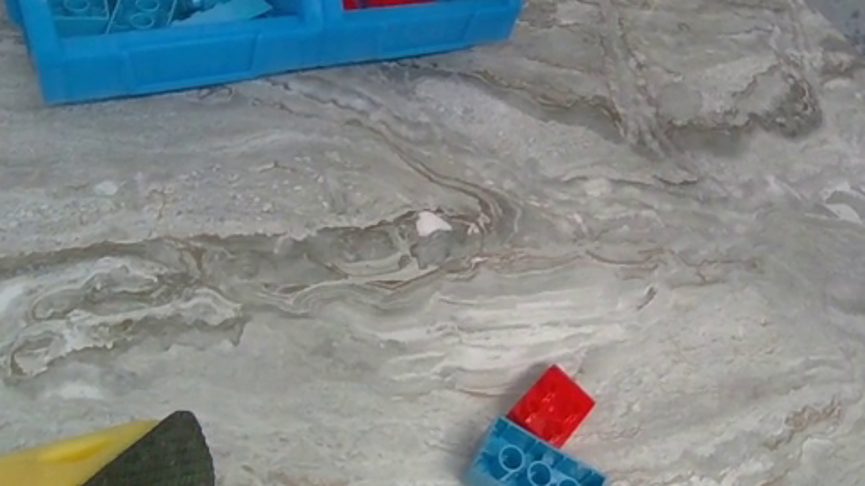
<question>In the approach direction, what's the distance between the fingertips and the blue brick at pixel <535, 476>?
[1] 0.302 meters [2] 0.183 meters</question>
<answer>[2]</answer>
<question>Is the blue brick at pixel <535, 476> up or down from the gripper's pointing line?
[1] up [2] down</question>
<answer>[2]</answer>
